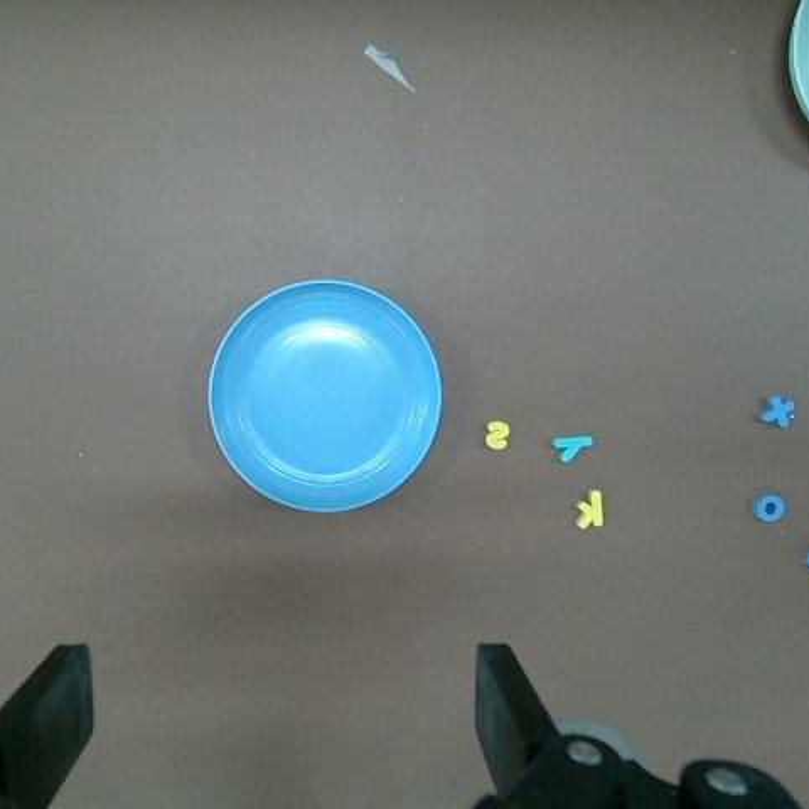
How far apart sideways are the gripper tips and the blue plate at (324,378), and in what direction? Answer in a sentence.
The lateral shift required before the jaws line up with the blue plate at (324,378) is 7mm to the right.
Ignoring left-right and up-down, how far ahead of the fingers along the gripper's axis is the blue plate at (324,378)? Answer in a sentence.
Along the gripper's pointing direction, the blue plate at (324,378) lies ahead of the fingertips by 414mm.
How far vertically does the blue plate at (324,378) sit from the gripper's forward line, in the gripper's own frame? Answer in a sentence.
In the gripper frame, the vertical correction needed to align with the blue plate at (324,378) is 55mm up.
